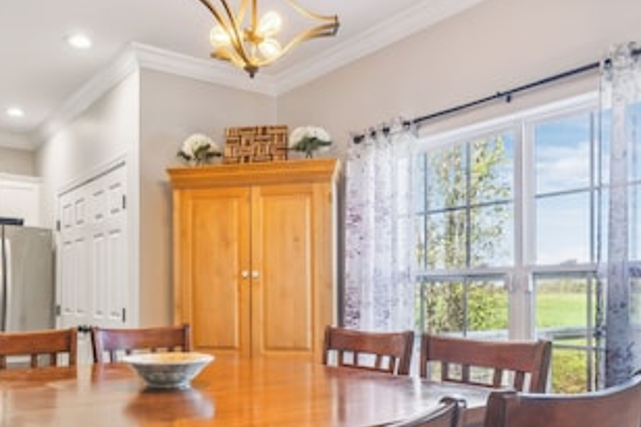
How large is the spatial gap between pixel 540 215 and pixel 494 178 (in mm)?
314

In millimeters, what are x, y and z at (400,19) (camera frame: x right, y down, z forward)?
(405, -1027, 3538)

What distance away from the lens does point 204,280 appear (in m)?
3.49

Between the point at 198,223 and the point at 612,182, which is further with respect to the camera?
the point at 198,223

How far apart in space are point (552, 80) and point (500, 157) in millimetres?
424

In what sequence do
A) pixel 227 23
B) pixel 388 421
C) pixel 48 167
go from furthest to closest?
pixel 48 167 → pixel 227 23 → pixel 388 421

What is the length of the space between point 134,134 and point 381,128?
4.99ft

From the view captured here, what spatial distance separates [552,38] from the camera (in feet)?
9.62

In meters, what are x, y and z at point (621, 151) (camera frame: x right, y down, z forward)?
(1.14, -0.22, 2.55)

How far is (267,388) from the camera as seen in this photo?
1616 mm

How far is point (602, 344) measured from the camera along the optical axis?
2.58m

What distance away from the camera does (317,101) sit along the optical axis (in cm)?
410

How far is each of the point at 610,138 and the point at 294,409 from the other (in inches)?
74.0

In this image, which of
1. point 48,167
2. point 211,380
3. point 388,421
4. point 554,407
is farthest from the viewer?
point 48,167

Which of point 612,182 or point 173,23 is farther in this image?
point 173,23

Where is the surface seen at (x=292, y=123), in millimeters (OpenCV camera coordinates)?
(-224, -595, 4267)

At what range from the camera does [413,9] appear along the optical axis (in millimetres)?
3455

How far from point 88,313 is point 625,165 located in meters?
3.47

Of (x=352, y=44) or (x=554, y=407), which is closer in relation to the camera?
(x=554, y=407)

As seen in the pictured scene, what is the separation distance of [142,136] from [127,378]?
7.37 ft

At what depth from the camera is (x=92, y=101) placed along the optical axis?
14.4 ft

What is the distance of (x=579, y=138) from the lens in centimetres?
286

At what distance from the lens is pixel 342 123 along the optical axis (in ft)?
12.8
